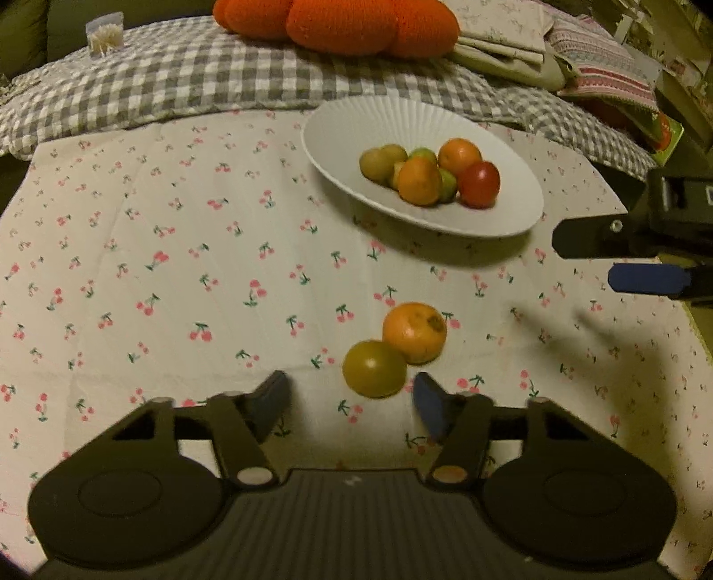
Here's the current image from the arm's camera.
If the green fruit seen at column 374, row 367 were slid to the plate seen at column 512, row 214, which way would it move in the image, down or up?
Up.
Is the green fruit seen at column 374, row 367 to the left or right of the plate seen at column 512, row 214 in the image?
Left.
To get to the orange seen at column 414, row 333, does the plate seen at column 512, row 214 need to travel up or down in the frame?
Down.
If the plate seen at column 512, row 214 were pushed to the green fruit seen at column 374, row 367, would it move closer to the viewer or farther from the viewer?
Closer.
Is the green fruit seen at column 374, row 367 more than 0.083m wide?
No.
